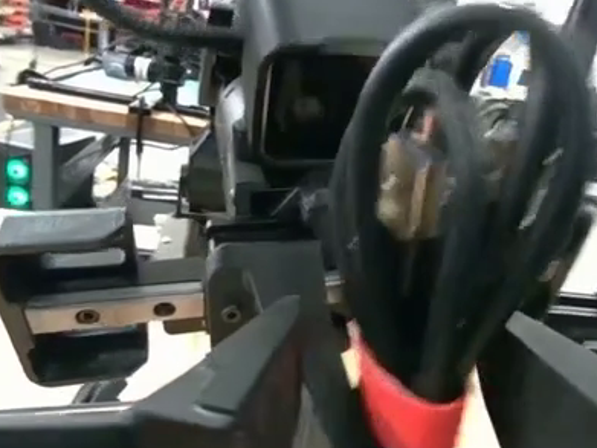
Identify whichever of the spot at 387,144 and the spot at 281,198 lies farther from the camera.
The spot at 281,198
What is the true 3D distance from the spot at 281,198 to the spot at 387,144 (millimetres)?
78 millimetres
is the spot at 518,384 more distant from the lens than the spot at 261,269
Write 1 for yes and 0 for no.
0
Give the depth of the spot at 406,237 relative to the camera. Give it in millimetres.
89 millimetres
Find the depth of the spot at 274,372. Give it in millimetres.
76 millimetres
